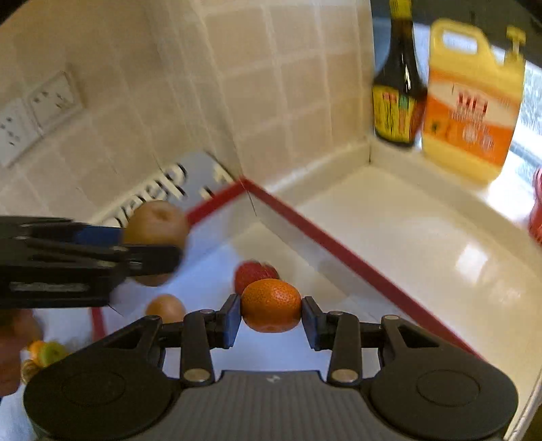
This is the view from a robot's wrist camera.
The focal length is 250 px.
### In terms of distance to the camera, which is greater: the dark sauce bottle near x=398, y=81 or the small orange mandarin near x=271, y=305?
The dark sauce bottle is the more distant one.

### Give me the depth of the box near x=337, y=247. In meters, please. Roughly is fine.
It's 0.20 meters away.

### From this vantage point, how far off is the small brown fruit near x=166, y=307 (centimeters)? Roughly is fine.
Maybe 22 centimeters.

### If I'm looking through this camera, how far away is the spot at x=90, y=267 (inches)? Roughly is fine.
About 4 inches.

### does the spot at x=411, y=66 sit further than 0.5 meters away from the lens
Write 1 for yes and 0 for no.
0

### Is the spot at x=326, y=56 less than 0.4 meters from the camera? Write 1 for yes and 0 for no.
1

